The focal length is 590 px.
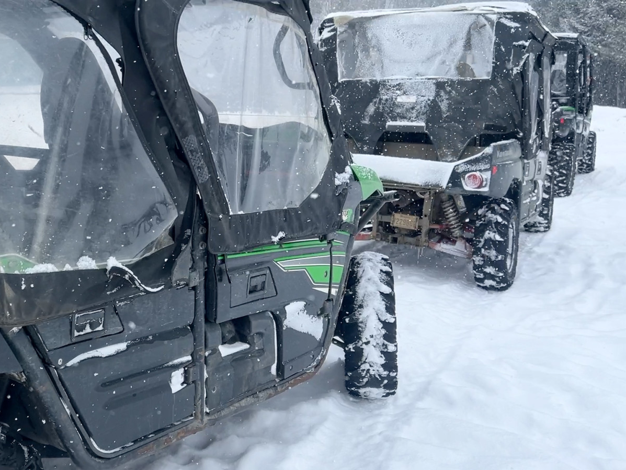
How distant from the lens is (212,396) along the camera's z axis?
2469mm

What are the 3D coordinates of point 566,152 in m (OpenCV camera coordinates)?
(4.45, -1.46, 10.42)

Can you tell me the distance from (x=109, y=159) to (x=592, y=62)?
11962 millimetres

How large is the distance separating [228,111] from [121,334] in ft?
3.03

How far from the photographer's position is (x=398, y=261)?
673cm

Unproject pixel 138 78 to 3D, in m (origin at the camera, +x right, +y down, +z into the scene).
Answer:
(-0.58, -0.52, 1.98)

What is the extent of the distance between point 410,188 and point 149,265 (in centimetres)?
395

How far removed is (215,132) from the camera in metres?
2.25

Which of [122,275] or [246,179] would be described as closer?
[122,275]

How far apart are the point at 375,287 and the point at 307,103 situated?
47.2 inches

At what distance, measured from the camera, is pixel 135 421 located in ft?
7.10

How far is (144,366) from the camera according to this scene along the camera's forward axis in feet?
7.11

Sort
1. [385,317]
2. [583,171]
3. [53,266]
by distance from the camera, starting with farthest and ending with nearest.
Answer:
[583,171] > [385,317] > [53,266]

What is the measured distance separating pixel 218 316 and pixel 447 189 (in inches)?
139

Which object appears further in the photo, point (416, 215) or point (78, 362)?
point (416, 215)

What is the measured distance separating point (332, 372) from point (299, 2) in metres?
2.23

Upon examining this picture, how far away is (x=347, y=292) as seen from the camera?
346 cm

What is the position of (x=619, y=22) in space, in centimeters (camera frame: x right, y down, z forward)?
(1712, -1183, 3310)

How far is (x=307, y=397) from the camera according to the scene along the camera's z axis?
345cm

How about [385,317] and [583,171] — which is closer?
[385,317]

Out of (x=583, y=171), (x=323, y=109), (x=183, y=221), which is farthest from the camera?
(x=583, y=171)

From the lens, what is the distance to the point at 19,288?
66.2 inches

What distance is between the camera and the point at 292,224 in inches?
104
